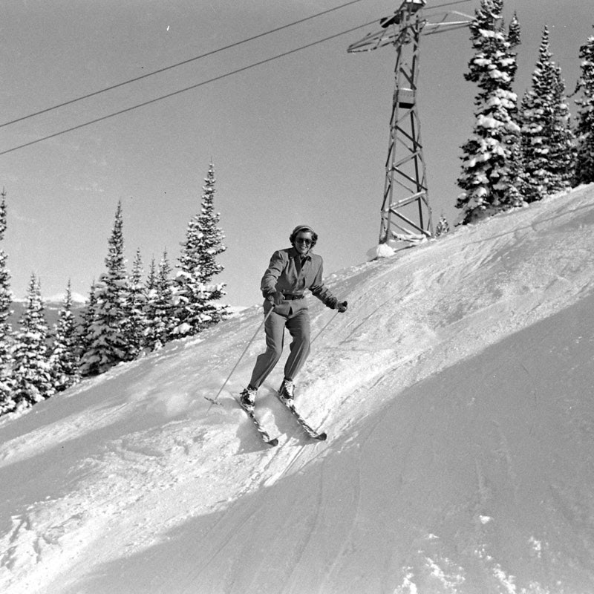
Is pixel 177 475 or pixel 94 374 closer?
pixel 177 475

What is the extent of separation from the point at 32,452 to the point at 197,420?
116 inches

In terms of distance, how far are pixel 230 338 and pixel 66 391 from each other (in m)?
4.55

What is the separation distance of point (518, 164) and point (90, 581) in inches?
1273

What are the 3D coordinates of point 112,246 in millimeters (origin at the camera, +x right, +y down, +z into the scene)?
(-12983, -3579, 40031)

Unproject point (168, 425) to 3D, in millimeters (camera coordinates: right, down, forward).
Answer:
(-1574, 1574, 6992)

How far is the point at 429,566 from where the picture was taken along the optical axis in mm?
3629

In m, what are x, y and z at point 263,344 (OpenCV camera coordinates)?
(-0.63, 0.89, 10.59)

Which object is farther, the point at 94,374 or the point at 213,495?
the point at 94,374

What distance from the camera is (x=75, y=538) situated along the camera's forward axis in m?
5.17

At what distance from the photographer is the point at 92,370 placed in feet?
121

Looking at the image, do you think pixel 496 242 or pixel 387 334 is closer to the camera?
pixel 387 334

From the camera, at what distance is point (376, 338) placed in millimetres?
8781

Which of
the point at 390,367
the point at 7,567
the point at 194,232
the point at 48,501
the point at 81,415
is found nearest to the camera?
the point at 7,567

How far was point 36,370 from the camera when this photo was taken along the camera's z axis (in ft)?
124

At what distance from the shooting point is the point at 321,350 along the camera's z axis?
29.1 feet

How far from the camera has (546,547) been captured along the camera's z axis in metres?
3.56

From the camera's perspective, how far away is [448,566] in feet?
11.8

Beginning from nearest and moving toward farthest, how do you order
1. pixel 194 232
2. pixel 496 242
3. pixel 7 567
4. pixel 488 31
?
pixel 7 567 → pixel 496 242 → pixel 488 31 → pixel 194 232

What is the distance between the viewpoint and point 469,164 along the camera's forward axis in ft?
97.7

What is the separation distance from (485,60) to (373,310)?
25.8 meters

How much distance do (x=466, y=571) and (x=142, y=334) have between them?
41628 millimetres

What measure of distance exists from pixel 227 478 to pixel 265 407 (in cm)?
137
